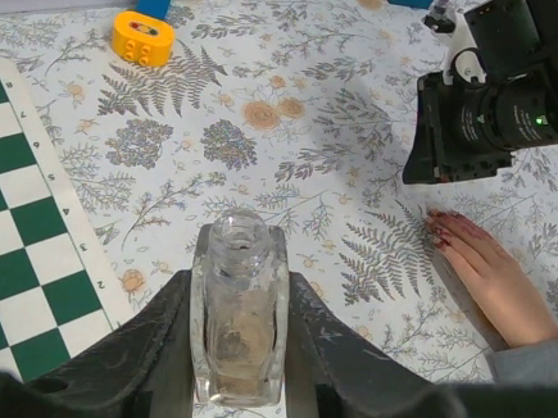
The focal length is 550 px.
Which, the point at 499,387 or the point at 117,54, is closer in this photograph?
the point at 499,387

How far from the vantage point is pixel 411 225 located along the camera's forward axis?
23.16 inches

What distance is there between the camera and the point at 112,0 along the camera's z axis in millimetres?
620

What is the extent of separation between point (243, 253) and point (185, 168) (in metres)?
0.417

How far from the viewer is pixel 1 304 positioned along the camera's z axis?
410 millimetres

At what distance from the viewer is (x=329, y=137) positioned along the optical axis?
615 mm

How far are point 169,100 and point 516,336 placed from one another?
406mm

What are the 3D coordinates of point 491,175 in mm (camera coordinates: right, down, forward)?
(195, -31, 520)

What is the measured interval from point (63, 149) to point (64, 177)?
0.105ft

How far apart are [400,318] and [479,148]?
0.172m

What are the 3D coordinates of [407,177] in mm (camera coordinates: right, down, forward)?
(131, -32, 577)

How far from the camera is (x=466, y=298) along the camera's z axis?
564 millimetres

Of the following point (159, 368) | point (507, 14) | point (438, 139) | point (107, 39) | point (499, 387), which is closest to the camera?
point (499, 387)

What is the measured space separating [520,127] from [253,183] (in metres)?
0.244

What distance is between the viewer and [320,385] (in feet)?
0.247

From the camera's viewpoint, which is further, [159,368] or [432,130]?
[432,130]

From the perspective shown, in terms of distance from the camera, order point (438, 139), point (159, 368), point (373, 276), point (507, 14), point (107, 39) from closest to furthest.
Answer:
point (159, 368) < point (507, 14) < point (438, 139) < point (373, 276) < point (107, 39)

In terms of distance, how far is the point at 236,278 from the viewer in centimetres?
12.4

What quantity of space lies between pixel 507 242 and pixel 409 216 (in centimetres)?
12.0

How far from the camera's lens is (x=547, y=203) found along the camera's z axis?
2.220 ft

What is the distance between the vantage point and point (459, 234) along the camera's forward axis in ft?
1.862

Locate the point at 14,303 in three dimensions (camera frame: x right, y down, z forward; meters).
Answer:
(-0.205, 0.073, 0.413)

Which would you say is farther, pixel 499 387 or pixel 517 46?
pixel 517 46
